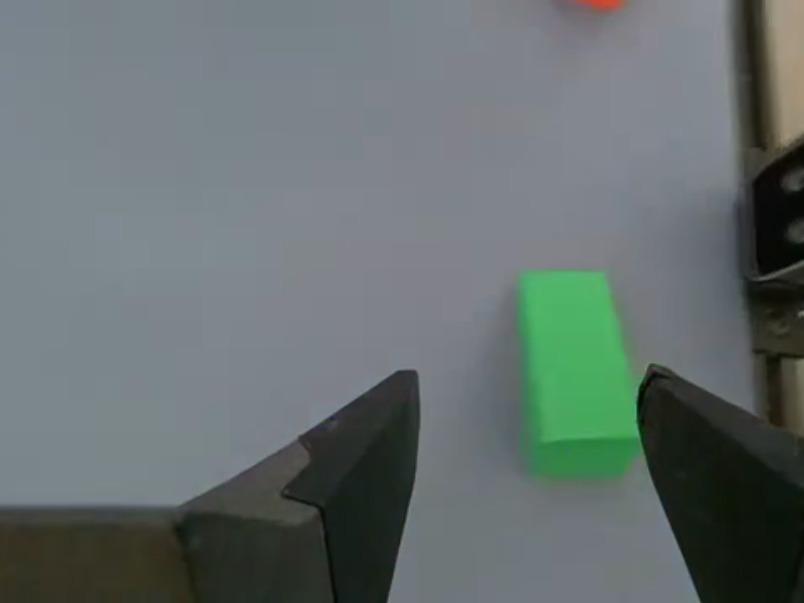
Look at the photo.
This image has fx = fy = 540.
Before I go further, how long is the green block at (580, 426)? Best guess, 6.5 cm.
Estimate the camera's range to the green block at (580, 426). I'd say 15.4 cm.
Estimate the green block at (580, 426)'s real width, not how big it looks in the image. It's about 3.2 cm across.
